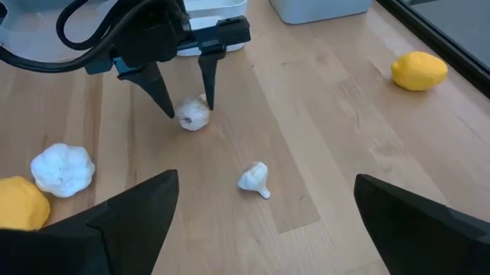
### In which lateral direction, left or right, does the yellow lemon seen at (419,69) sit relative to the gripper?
right

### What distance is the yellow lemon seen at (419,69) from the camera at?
33.2cm

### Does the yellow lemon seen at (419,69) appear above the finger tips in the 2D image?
yes

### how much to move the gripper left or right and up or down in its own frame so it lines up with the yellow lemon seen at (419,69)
right by 22.1cm; up by 2.6cm

